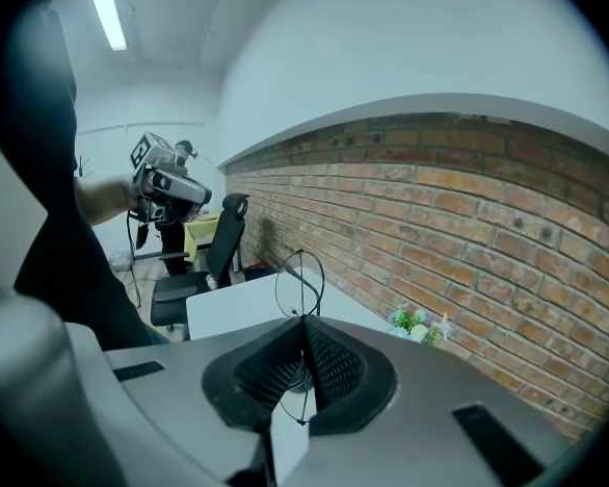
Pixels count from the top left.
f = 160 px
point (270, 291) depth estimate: 65 cm
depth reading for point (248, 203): 150 cm
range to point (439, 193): 34 cm
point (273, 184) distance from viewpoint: 105 cm
